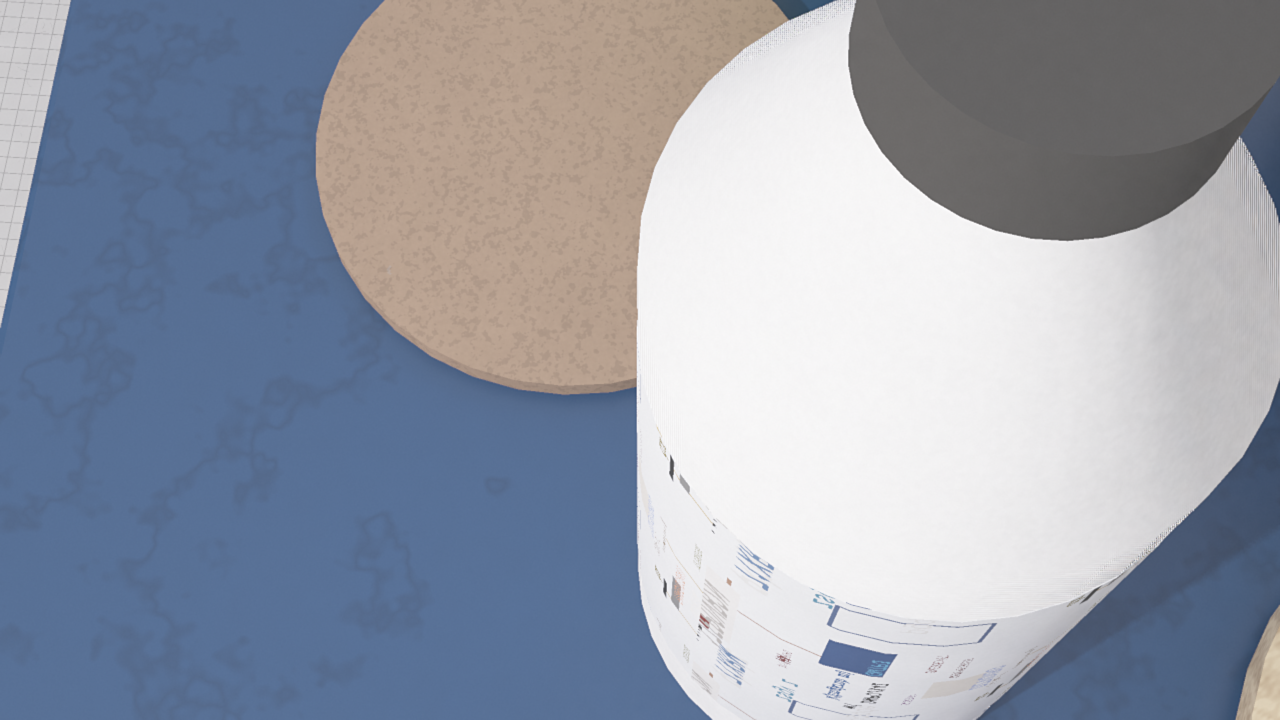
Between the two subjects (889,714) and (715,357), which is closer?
(715,357)

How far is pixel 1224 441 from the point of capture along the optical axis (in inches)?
6.12

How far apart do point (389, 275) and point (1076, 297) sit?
0.167m

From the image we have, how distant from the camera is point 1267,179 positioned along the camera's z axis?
0.296 meters

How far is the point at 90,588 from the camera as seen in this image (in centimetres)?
27.0

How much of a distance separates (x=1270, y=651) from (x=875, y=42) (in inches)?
6.55

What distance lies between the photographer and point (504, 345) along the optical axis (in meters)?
0.280

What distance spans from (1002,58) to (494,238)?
0.579ft

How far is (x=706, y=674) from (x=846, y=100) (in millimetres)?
119

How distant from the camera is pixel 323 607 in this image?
26.9 centimetres

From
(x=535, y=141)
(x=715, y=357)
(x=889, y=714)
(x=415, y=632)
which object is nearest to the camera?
(x=715, y=357)

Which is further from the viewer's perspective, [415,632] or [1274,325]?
[415,632]

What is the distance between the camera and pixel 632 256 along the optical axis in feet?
0.938

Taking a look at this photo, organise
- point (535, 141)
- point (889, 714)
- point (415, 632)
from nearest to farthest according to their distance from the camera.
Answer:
1. point (889, 714)
2. point (415, 632)
3. point (535, 141)

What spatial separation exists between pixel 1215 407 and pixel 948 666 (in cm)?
5.2

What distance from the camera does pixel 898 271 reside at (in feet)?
0.450

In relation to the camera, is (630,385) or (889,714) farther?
(630,385)

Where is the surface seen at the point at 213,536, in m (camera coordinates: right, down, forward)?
(-0.067, 0.028, 0.273)

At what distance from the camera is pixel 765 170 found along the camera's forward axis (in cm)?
14.8

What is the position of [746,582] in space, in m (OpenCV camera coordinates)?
(0.011, 0.023, 0.183)

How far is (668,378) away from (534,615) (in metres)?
0.115

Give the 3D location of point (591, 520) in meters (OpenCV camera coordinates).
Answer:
(-0.008, 0.025, 0.274)

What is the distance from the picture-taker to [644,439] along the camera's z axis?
19.3 centimetres
